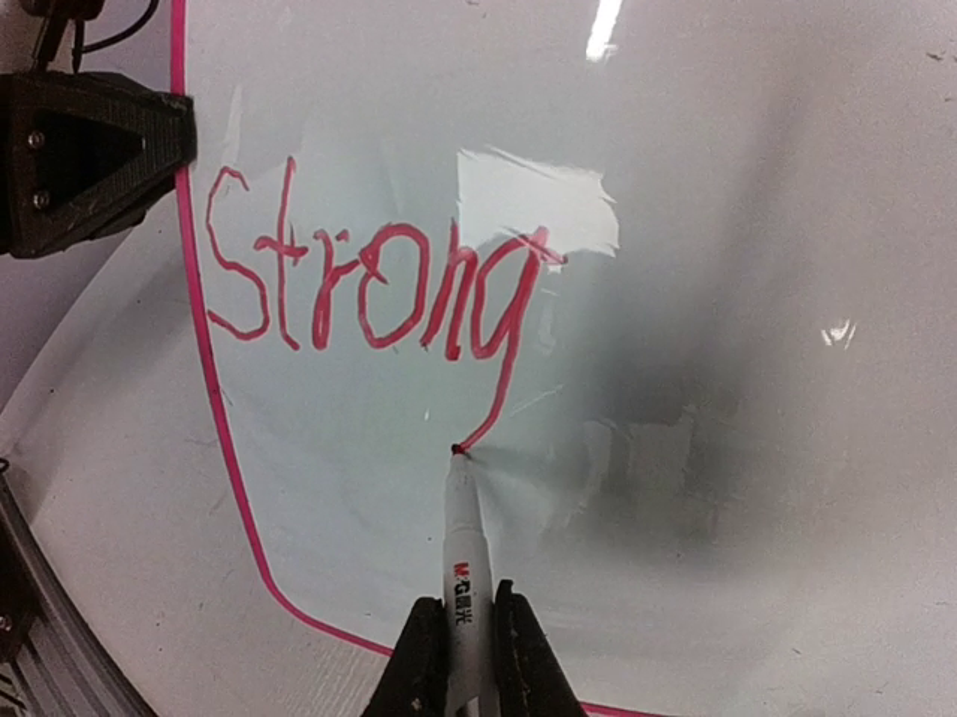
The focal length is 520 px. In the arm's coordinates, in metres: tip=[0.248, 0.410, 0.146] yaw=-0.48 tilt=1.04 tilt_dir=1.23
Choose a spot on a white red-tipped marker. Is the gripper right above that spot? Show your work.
White red-tipped marker: at (465, 575)
Spot straight below the gripper: (543, 631)
Offset right in the image ~ -0.003 m
Offset up in the image ~ 0.008 m
Image right, in the arm's axes = (cos(yaw), sin(yaw)) = (cos(-0.48), sin(-0.48)) = (0.887, -0.462)
Image up, in the arm's axes = (-sin(yaw), cos(yaw)) = (0.462, 0.887)
Move = offset right * image right + offset up * image up = -0.003 * (0.887, -0.462) + 0.008 * (0.462, 0.887) = (0.001, 0.008) m
Target = tip + move = (0.248, 0.410) + (0.001, 0.008) = (0.249, 0.418) m
Distance to move = sqrt(0.001**2 + 0.008**2) = 0.008 m
Lined up (within 0.02 m)? 0.008 < 0.02, so yes
